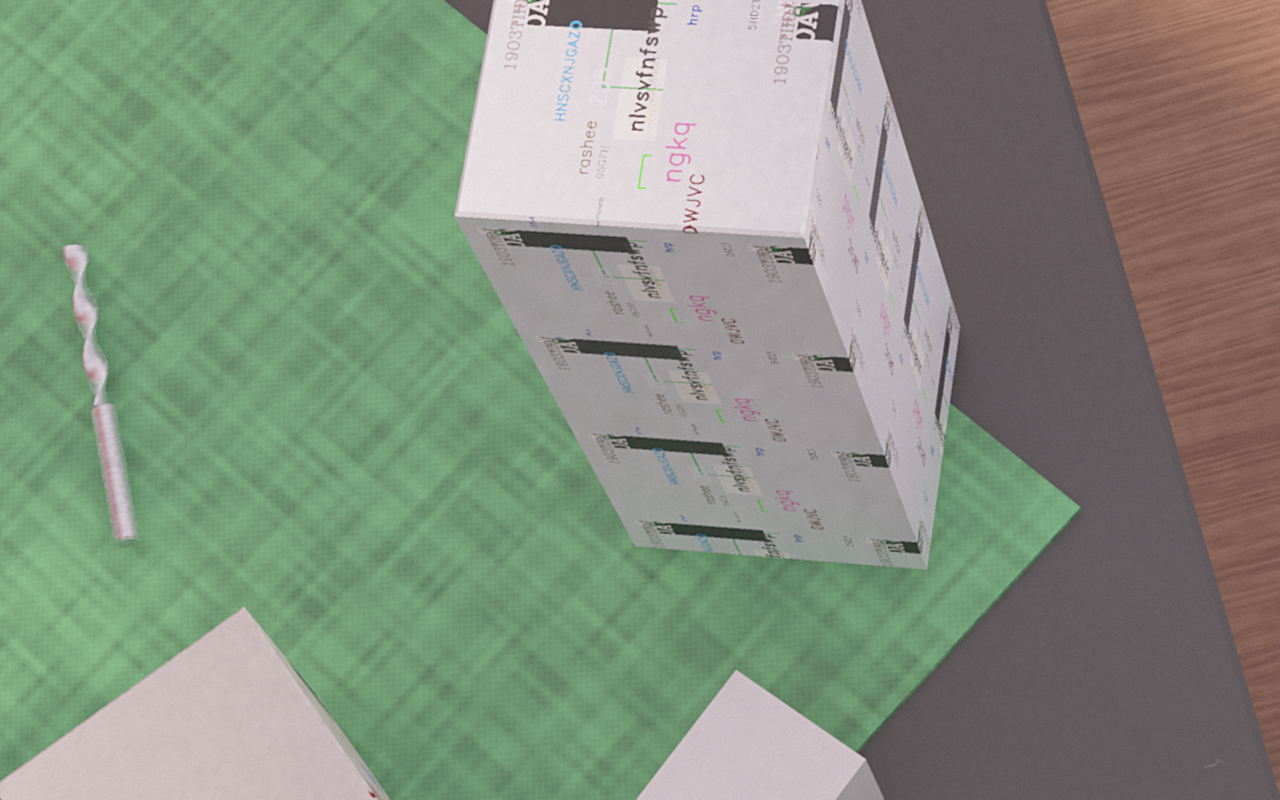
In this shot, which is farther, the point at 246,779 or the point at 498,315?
the point at 498,315

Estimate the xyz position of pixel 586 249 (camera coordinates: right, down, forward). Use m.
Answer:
(-0.011, -0.031, 0.852)

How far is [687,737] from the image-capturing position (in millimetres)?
961

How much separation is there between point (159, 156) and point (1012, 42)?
222 millimetres

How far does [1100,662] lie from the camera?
99.0 cm

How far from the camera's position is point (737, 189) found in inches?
32.91

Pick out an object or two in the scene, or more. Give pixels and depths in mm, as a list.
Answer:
- box [719,268]: 851 mm

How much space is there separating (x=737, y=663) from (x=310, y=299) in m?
0.151

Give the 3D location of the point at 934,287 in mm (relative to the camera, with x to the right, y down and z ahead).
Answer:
(69, -26, 986)

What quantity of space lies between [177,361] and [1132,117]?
920mm

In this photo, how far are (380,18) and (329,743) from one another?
0.231m

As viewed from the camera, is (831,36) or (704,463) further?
(704,463)

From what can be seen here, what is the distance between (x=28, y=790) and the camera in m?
0.952

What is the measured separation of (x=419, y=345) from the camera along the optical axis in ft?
3.457

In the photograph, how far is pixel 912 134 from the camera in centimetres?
105.2

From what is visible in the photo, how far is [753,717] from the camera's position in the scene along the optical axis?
0.960 meters

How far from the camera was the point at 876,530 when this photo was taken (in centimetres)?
98.4

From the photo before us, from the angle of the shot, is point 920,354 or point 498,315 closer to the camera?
point 920,354
